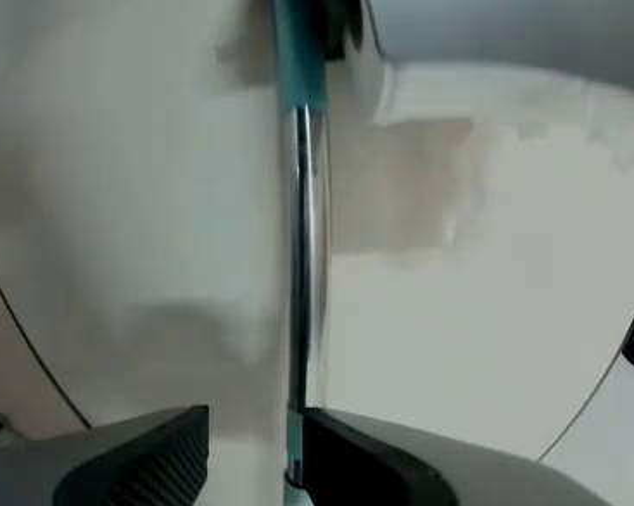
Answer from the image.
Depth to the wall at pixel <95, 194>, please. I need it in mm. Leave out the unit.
183
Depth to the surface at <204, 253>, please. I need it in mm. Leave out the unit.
207
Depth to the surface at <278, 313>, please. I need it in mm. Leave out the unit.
230
